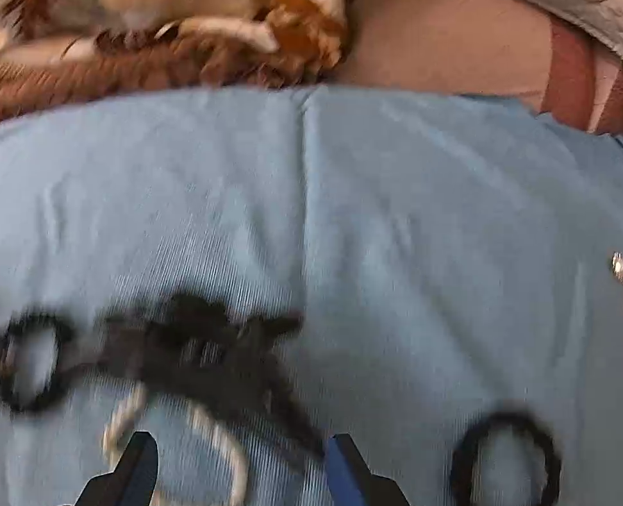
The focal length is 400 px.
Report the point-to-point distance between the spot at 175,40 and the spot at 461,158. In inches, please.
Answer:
About 10.9 in.
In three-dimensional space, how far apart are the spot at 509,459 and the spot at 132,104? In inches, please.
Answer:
About 15.7 in.
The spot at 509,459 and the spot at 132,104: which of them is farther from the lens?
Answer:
The spot at 132,104.
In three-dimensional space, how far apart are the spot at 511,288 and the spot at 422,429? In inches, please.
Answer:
About 4.1 in.
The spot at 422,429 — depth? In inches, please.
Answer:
About 6.0 in.
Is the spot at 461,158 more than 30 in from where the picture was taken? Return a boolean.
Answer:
False
